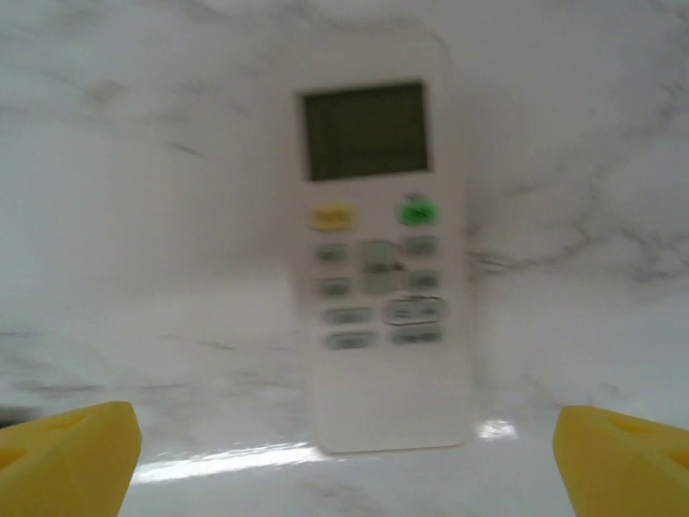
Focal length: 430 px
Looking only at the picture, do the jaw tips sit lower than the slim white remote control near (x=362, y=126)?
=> yes
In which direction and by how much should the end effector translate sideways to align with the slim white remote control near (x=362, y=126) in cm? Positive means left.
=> -0.4
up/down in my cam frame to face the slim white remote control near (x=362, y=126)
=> up
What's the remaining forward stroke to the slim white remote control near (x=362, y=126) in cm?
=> 6.5
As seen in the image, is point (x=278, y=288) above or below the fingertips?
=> above
